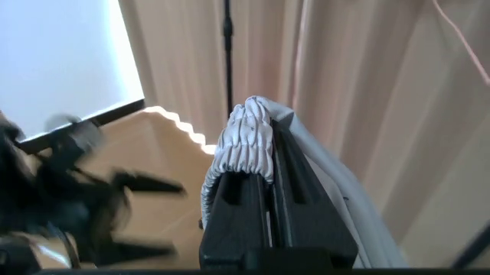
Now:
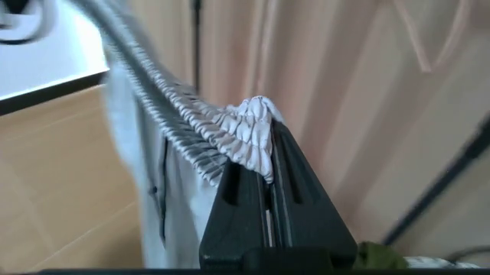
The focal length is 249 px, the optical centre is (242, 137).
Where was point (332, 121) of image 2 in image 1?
[373, 136]
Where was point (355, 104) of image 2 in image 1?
[398, 118]
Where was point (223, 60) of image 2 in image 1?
[255, 81]
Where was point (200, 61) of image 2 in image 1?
[233, 83]
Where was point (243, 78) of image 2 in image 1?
[275, 97]
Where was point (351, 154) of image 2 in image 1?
[397, 171]
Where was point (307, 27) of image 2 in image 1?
[340, 43]
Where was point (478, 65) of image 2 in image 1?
out of view
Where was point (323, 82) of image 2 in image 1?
[361, 97]
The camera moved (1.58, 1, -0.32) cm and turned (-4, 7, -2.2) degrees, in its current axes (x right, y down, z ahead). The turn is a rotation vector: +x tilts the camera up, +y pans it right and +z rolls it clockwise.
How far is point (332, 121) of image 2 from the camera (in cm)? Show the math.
In image 1: (373, 136)
Lens distortion: small
Corrected for the turn = (373, 136) rotated by (4, -7, 2.2) degrees = (337, 123)
Shift in x = 337 − 332 = 5 px, too small to triangulate
Depth by eye ≈ 77.1 cm
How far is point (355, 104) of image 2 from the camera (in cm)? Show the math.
In image 1: (398, 118)
Lens distortion: small
Corrected for the turn = (398, 118) rotated by (4, -7, 2.2) degrees = (360, 107)
Shift in x = 360 − 355 = 5 px, too small to triangulate
Depth by eye ≈ 70.8 cm
